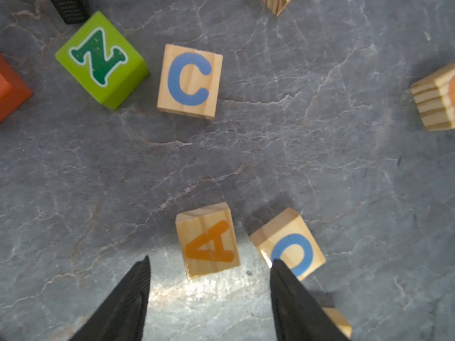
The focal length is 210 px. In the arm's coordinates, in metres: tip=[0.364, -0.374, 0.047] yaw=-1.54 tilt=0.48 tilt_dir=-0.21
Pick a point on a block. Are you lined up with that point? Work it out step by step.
Block: at (207, 238)
Spot straight below the gripper: (200, 258)
Offset right in the image ≈ 0.003 m
Offset up in the image ≈ 0.010 m
Image right, in the arm's axes = (cos(yaw), sin(yaw)) = (cos(-1.54), sin(-1.54)) = (0.031, -1.000)
Image up, in the arm's axes = (-sin(yaw), cos(yaw)) = (1.000, 0.031)
Move = offset right × image right + offset up × image up = 0.003 × (0.031, -1.000) + 0.010 × (1.000, 0.031) = (0.010, -0.003) m
Target = tip + move = (0.364, -0.374) + (0.010, -0.003) = (0.374, -0.377) m
Length of the move = √(0.010² + (-0.003)²) = 0.010 m
Lined up (within 0.02 m)? 0.010 < 0.02, so yes
